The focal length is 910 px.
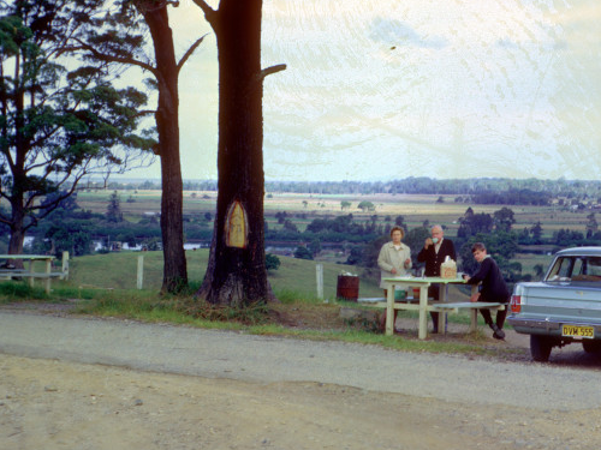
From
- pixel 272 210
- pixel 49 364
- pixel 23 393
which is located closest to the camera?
pixel 23 393

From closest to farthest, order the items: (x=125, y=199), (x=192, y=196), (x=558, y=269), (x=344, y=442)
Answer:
1. (x=344, y=442)
2. (x=558, y=269)
3. (x=192, y=196)
4. (x=125, y=199)

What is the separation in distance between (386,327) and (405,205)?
42269 mm

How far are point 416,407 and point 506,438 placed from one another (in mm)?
1263

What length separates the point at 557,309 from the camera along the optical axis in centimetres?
1169

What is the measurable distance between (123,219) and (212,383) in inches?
1958

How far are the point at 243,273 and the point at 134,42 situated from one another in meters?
20.1

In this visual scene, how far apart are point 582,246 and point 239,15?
7434 mm

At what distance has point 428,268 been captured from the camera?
15.2 metres

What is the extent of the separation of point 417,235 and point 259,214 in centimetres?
1706

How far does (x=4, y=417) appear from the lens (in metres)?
7.47

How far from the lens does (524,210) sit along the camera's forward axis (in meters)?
51.4

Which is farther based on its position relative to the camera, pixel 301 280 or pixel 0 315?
pixel 301 280

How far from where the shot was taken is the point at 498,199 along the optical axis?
5641 cm

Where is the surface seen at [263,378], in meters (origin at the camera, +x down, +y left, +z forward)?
(1.62, 0.38, 9.62)

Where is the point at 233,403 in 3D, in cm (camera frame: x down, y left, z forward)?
(156, 58, 802)

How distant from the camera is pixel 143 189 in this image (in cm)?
3506

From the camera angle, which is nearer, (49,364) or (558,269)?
(49,364)

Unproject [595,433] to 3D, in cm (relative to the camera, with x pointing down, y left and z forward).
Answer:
(171, -241, 726)

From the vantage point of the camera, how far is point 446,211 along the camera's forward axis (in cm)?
5544

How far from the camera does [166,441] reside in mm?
6786

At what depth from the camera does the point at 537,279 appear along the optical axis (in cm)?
1320

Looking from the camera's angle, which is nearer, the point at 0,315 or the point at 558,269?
the point at 558,269
